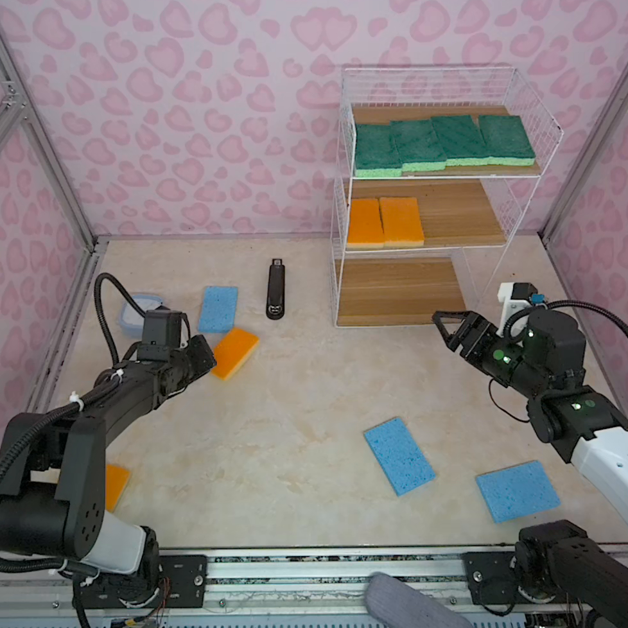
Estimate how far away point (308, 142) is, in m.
1.065
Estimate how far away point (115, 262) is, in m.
1.192
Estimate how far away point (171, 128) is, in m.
1.032
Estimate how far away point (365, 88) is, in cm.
95.7
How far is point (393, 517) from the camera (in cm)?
81.5
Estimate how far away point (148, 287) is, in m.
1.129
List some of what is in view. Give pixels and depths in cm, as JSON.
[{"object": "black stapler", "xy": [275, 294], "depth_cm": 107.4}]
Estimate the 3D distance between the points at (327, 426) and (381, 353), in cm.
20.1
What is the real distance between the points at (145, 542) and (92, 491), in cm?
25.1
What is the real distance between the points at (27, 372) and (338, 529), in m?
0.703
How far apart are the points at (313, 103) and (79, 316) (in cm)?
70.5
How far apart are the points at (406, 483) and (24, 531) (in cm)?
60.5
